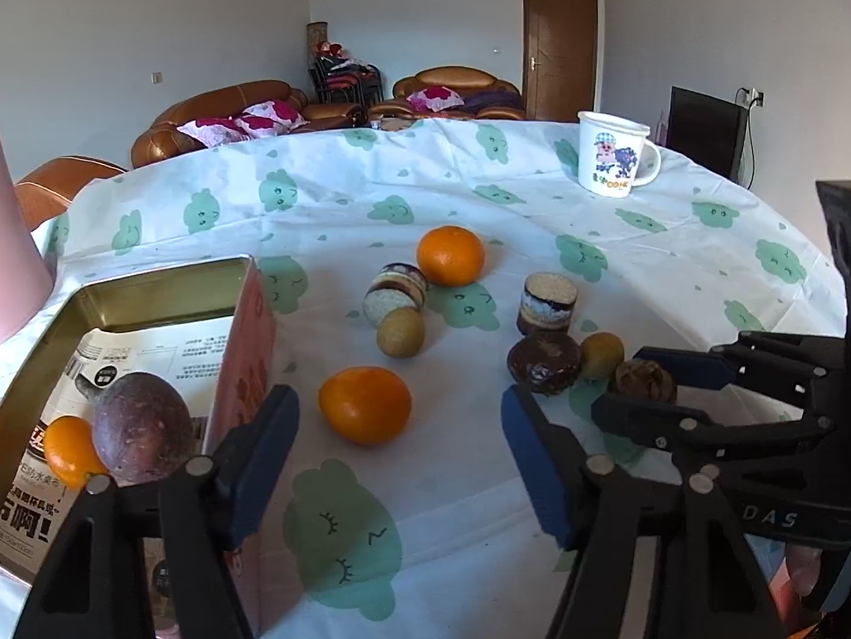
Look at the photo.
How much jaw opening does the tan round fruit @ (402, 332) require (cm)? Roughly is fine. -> About 3 centimetres
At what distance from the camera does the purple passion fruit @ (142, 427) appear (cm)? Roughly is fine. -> About 11 centimetres
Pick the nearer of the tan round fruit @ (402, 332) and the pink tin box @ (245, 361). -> The pink tin box
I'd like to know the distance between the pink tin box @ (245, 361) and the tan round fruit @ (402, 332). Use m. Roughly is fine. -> About 0.08 metres
